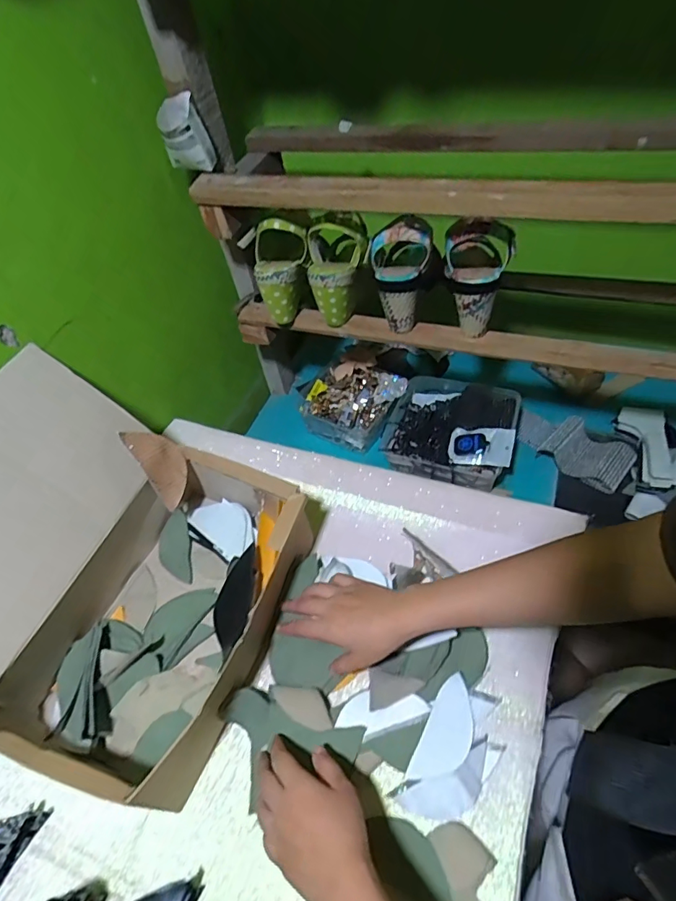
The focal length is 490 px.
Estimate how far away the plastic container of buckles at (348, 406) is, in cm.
89.7
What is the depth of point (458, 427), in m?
0.785
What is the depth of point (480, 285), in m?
0.585
